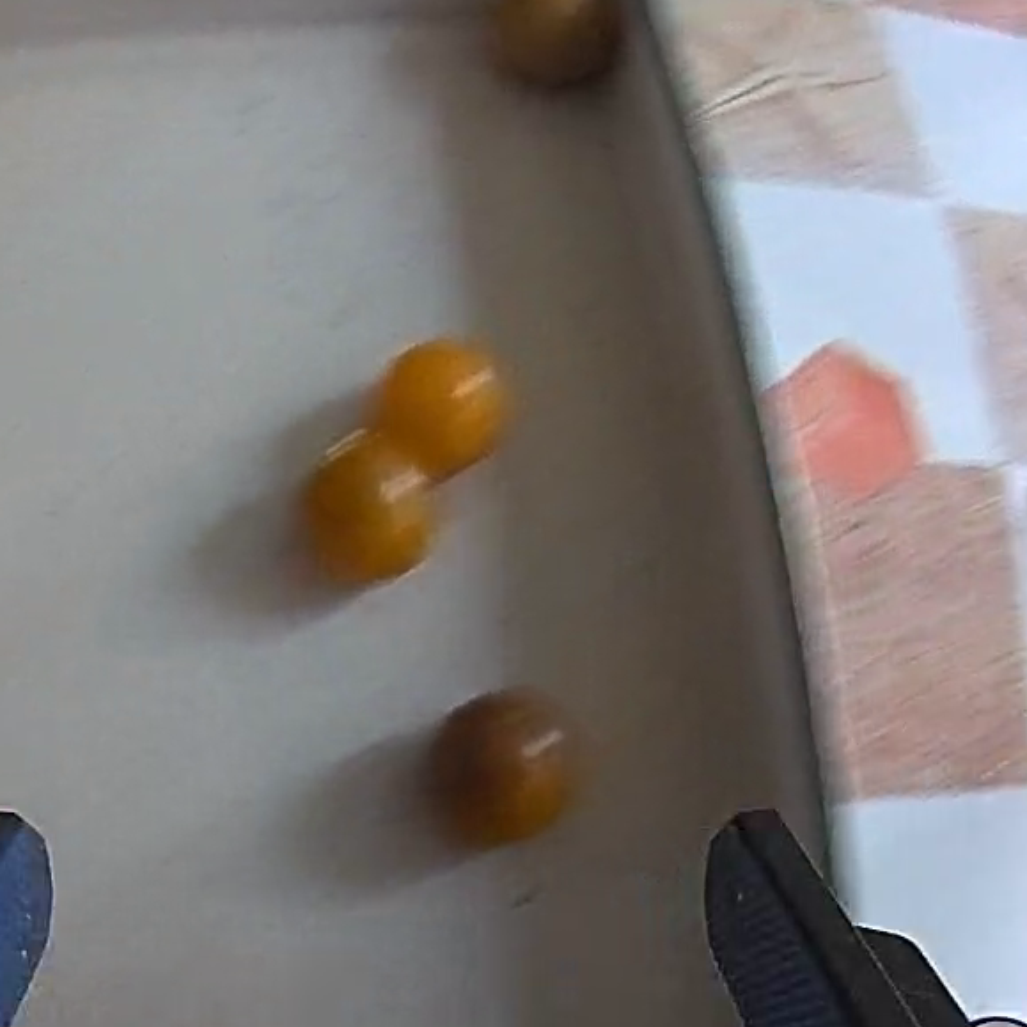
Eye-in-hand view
Input: Turned upside down by a half turn, would the image show the white tray located at (744, 318) in its left half?
Output: Yes.
Input: If a grasp were aimed at the exact centre of this view, on which side of the gripper would the white tray located at (744, 318) be, left or right?
Output: Right.
